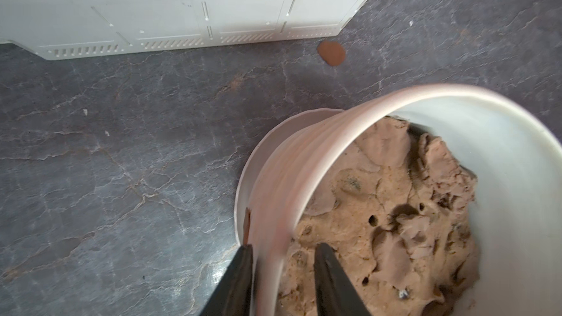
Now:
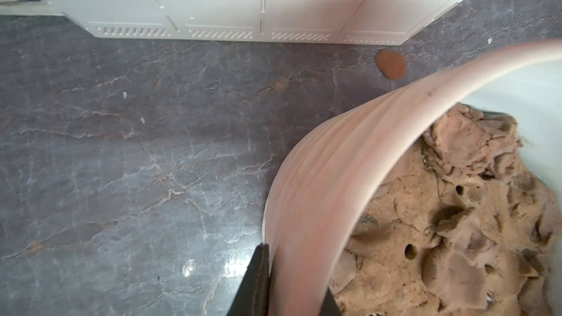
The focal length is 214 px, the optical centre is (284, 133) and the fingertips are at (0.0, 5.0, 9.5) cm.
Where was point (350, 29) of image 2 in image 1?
[289, 26]
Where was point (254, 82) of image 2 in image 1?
[211, 84]
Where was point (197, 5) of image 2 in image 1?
[144, 20]
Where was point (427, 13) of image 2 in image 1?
[348, 6]
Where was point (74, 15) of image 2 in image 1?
[21, 41]
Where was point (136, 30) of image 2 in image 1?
[89, 49]
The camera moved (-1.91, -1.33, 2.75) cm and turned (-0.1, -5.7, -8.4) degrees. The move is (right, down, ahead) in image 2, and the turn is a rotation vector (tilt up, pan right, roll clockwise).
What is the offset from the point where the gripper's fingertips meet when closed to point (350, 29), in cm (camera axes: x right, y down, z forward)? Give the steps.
Same point in image 1: (289, 26)
Lens distortion: small
Corrected for the turn = (289, 26) rotated by (0.1, 5.7, 8.4) degrees = (326, 28)
Shift in x = 326 - 350 = -24 px
Pixels from centre = 326 - 284 = 42 px
Depth = (focal length × move right - pixels from centre × move ahead) / shift = (214 × (-1.91) - 42 × 2.75) / (-24) = (-408.74 - 115.5) / (-24) = -524.24 / (-24) = 21.8 cm
Right of the camera ≈ 6.8 cm
Down from the camera ≈ -10.0 cm
Offset = (right, down, depth) - fingertips = (6.8, -10.0, 21.8) - (0.0, 5.0, 9.5) = (6.8, -15.0, 12.3) cm
Between the fingers? no
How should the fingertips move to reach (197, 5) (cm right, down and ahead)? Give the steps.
Same point in image 1: (144, 20)
Lens distortion: small
Corrected for the turn = (144, 20) rotated by (0.1, 5.7, 8.4) degrees = (189, 9)
Shift in x = 189 - 197 = -8 px, too small to triangulate
Depth ≈ 16.8 cm
Right of the camera ≈ -6.8 cm
Down from the camera ≈ -9.4 cm
Offset = (right, down, depth) - fingertips = (-6.8, -9.4, 16.8) - (0.0, 5.0, 9.5) = (-6.8, -14.4, 7.3) cm
Between the fingers? no
